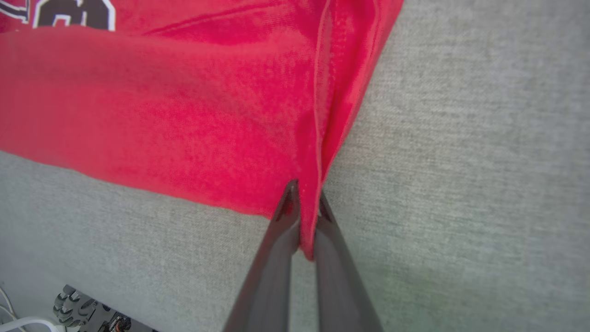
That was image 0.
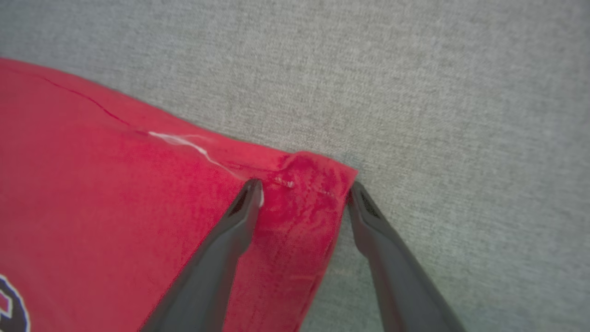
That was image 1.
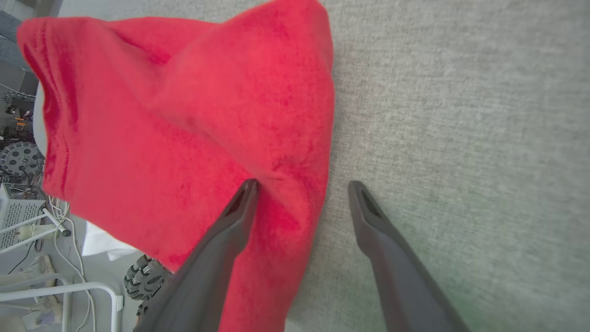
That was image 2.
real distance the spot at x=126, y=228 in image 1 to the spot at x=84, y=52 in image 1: 9.5 cm
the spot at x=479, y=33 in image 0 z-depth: 7.7 cm
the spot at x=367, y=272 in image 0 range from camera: 9.6 cm
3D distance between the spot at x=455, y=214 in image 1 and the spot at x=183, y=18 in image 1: 15.0 cm
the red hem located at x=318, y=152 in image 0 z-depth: 9.0 cm
